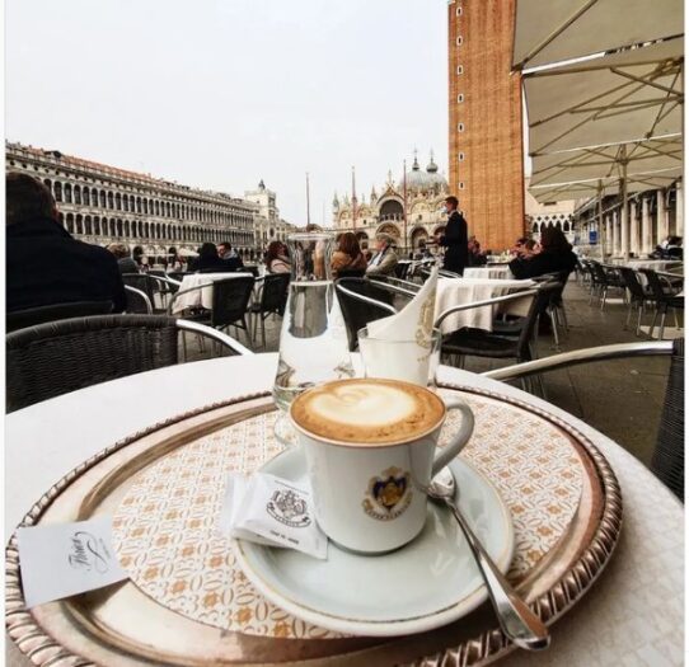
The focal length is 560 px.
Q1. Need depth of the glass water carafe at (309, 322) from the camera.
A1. Somewhere near 51.2 cm.

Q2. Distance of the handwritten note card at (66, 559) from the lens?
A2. Somewhere near 29.8 cm.

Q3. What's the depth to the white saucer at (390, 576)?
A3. Somewhere near 28.2 cm.

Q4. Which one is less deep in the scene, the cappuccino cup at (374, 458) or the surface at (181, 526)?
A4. That's the cappuccino cup at (374, 458).

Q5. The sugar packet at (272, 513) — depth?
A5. I'd estimate 31.6 cm.

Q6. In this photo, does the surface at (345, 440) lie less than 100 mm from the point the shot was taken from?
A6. no

